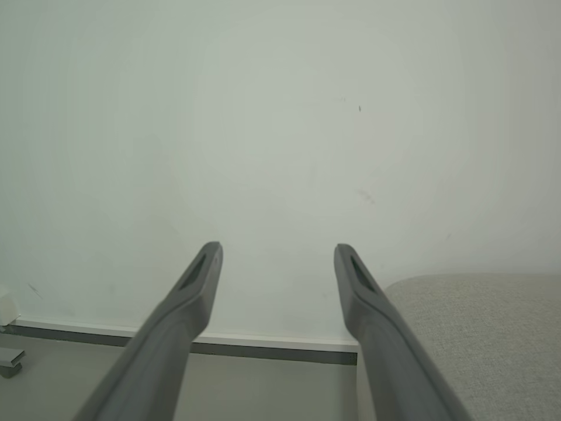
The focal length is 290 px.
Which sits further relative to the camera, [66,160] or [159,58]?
[66,160]

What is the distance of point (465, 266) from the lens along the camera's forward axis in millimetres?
571

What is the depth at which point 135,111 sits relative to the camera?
57.8cm

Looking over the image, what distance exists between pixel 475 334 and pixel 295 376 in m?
0.49

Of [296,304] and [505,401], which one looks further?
[296,304]

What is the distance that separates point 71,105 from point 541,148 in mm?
905

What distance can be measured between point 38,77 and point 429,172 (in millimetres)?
805

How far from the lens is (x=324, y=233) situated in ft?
1.96

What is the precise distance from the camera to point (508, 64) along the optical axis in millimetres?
458

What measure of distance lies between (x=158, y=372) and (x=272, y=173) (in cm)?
52.7

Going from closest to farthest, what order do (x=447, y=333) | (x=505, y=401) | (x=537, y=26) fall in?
(x=505, y=401)
(x=447, y=333)
(x=537, y=26)

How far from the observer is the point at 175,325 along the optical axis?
0.07 metres

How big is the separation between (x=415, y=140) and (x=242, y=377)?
26.04 inches

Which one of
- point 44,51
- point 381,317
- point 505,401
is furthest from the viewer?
point 44,51

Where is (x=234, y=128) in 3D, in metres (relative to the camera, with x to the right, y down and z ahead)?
(-0.090, -0.157, 0.560)

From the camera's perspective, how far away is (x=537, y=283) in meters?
0.37

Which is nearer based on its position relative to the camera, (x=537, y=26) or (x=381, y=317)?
(x=381, y=317)

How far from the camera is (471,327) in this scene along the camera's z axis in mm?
318

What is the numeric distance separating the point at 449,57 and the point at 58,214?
886 mm

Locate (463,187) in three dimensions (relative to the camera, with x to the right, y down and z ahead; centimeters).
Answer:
(34.0, -4.3, 52.6)

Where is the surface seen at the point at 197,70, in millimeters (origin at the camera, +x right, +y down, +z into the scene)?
(-153, -257, 539)

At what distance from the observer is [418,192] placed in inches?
21.34

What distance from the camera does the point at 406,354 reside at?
0.206 ft
